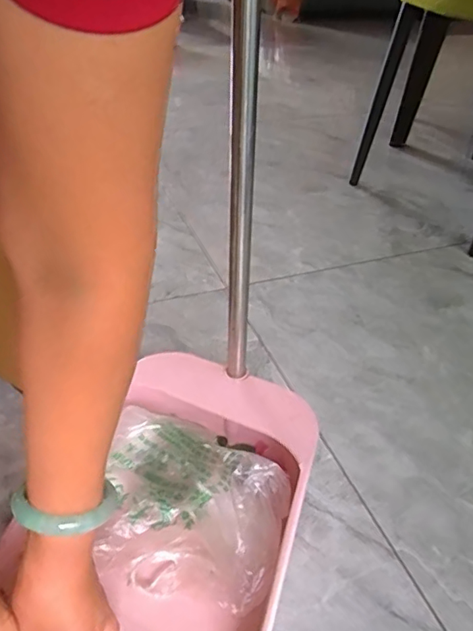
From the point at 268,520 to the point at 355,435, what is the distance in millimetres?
196

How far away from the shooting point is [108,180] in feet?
0.678

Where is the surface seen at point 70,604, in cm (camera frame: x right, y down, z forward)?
(-11.1, 19.3, 33.6)

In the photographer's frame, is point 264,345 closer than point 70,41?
No

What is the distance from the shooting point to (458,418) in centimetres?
63.8

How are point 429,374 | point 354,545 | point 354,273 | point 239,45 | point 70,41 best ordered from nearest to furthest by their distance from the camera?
point 70,41, point 239,45, point 354,545, point 429,374, point 354,273

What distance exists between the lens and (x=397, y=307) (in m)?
0.812

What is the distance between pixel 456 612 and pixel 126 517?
306mm

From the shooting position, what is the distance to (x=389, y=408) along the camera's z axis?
0.644m

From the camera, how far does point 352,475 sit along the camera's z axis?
55.7 cm

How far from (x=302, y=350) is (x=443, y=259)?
0.409 meters

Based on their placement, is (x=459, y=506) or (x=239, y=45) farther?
(x=459, y=506)

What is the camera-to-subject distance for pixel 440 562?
485 mm

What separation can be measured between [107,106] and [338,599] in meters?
0.451

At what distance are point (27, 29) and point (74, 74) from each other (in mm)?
19

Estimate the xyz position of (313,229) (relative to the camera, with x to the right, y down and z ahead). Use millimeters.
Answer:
(160, -179, 1045)

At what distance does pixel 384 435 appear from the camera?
606 millimetres

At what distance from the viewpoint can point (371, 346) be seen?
73.3 centimetres

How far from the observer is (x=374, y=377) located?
68.5cm

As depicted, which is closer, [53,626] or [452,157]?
[53,626]

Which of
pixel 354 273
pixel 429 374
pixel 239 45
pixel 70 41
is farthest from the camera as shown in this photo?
pixel 354 273

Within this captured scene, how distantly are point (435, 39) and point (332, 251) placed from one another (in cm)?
84.7

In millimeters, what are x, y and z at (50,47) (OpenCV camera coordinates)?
(-62, -90, 169)
